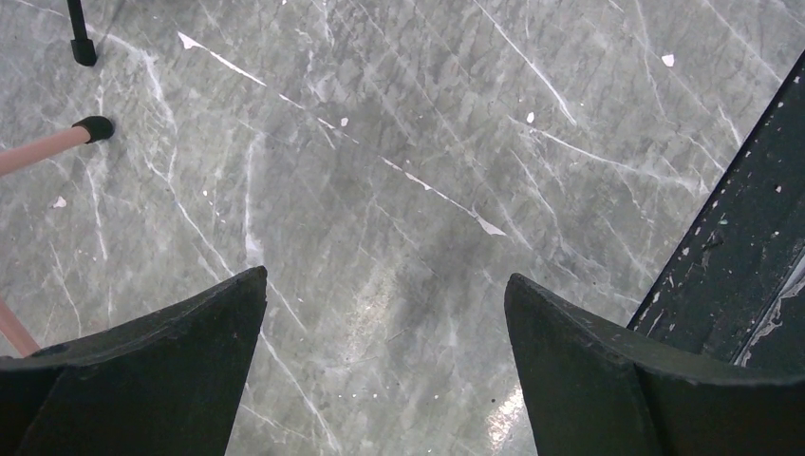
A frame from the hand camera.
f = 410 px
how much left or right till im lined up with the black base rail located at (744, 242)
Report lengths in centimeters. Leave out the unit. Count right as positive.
+23.7
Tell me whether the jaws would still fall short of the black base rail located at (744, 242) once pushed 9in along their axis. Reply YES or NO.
NO
